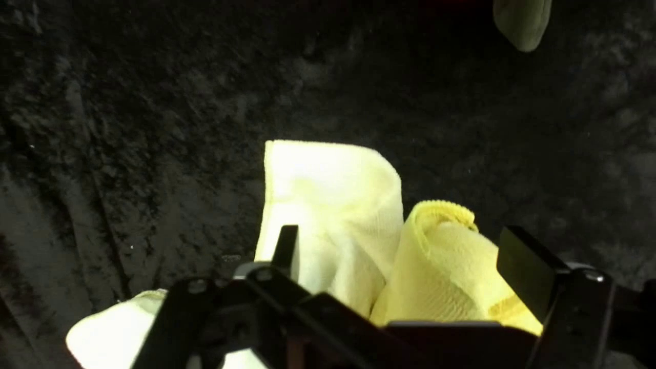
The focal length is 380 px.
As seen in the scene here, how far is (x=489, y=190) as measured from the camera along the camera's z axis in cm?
26.7

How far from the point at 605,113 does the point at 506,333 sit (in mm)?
238

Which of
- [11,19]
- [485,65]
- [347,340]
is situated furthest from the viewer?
[11,19]

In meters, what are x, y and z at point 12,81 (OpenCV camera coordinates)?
(-0.241, -0.081, 0.286)

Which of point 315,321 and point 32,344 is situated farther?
point 32,344

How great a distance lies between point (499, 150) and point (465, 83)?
2.10 inches

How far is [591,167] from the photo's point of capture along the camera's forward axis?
0.262m

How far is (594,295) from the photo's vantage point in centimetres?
10.1

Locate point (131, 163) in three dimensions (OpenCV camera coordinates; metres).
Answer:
(-0.148, -0.018, 0.282)

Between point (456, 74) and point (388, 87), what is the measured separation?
0.048 meters

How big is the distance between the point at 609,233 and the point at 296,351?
263mm

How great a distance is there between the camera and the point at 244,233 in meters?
0.278

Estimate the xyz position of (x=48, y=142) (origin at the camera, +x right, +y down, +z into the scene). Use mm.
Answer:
(-213, -34, 285)

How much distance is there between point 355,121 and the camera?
0.891 ft

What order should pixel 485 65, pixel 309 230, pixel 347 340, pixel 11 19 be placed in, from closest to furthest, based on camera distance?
pixel 347 340, pixel 309 230, pixel 485 65, pixel 11 19

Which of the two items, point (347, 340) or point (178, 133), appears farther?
point (178, 133)

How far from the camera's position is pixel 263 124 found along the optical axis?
0.276m

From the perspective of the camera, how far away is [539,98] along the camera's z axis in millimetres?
262

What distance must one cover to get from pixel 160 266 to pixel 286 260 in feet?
0.637

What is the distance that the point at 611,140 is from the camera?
26.0cm

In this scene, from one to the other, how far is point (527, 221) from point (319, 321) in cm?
22.8

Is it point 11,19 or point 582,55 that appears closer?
point 582,55

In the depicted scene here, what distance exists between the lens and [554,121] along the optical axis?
26.2cm
